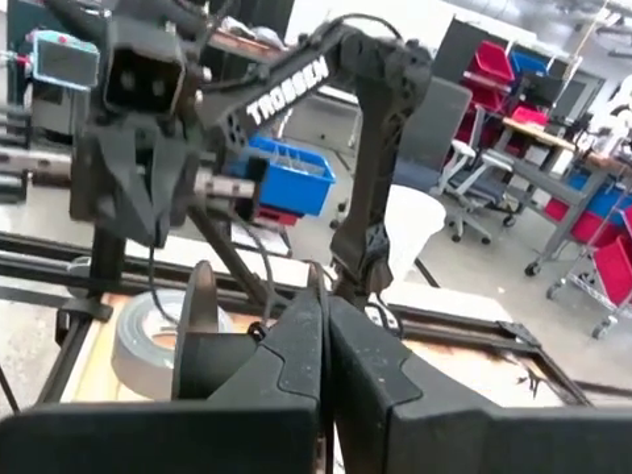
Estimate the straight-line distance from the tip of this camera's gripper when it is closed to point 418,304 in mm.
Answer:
728

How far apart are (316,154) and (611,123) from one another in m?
2.214

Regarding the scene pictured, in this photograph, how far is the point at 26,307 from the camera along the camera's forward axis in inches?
56.86

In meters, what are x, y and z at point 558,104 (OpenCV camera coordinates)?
(2.378, -1.306, 4.376)

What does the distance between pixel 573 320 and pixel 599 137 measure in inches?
51.92

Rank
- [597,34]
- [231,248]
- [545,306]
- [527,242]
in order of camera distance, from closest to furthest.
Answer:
[231,248] → [545,306] → [527,242] → [597,34]

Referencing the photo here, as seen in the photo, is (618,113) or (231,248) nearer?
(231,248)

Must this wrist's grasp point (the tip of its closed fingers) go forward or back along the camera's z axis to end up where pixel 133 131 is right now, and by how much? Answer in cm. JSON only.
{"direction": "forward", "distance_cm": 13.6}

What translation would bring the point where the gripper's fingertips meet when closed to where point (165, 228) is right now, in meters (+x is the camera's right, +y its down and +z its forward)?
(-0.082, -0.024, 0.110)

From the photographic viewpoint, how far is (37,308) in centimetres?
145.5

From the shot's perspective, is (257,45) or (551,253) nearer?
(257,45)

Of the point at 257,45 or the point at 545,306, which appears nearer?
the point at 257,45

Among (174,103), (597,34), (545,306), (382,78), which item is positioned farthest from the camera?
(597,34)

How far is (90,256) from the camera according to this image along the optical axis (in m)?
0.568

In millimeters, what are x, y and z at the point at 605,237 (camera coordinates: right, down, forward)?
(2020, 4, 3141)

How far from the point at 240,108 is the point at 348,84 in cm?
14.5

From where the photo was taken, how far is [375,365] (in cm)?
7.0

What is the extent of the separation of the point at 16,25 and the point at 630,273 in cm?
367.6

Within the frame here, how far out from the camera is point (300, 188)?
2.079 m

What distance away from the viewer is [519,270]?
11.463ft

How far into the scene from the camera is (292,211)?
2.133 m

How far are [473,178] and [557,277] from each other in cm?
103.5

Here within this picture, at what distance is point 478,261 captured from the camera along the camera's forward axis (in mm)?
3394

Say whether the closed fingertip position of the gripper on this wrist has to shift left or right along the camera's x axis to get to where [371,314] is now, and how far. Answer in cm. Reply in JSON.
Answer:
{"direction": "right", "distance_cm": 8.7}

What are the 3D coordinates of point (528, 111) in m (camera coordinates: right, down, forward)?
(1.982, -1.183, 4.154)

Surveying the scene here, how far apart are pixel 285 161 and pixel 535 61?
12.197 feet

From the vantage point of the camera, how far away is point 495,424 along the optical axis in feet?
0.124
